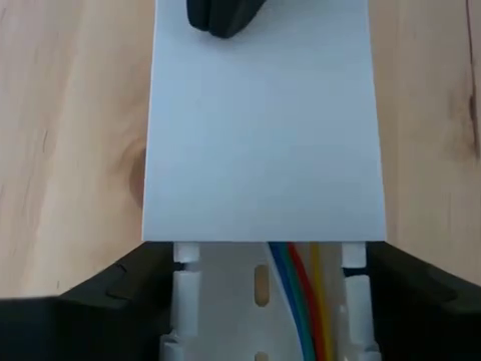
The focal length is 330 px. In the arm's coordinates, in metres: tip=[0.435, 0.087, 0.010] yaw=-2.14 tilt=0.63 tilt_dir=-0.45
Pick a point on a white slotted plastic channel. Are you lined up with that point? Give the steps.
White slotted plastic channel: pixel (232, 311)
Spot straight below the gripper: (265, 239)
Offset right in the picture ≈ -0.011 m
Offset up in the picture ≈ -0.024 m
Picture right, in the arm's axes = (cos(yaw), sin(yaw)) = (cos(-2.14), sin(-2.14)) = (-0.539, -0.842)
Picture up, in the arm's axes = (-sin(yaw), cos(yaw)) = (0.842, -0.539)
Move = offset right * picture right + offset up * picture up = -0.011 * (-0.539, -0.842) + (-0.024) * (0.842, -0.539) = (-0.014, 0.022) m
Goal = tip + move = (0.435, 0.087) + (-0.014, 0.022) = (0.421, 0.109) m
Distance to move = sqrt((-0.014)^2 + 0.022^2) = 0.026 m
Lined up (within 0.02 m)? 0.026 >= 0.02, so no
